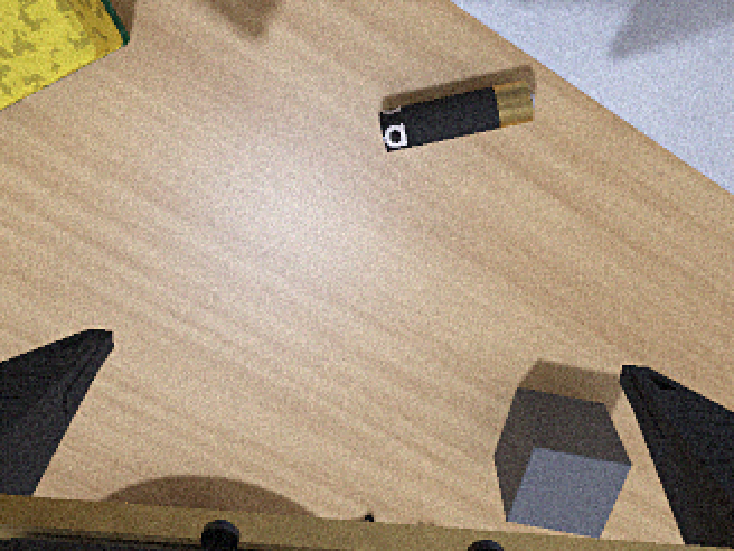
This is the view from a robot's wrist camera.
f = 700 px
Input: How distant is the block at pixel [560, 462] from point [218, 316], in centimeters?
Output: 14.0
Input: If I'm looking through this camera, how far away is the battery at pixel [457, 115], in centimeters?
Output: 22.7
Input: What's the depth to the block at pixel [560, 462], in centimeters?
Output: 26.1
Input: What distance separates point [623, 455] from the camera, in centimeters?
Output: 26.5
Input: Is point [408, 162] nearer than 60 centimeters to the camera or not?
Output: yes
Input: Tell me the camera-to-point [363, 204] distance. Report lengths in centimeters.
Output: 25.7
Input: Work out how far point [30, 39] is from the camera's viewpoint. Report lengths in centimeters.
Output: 20.1
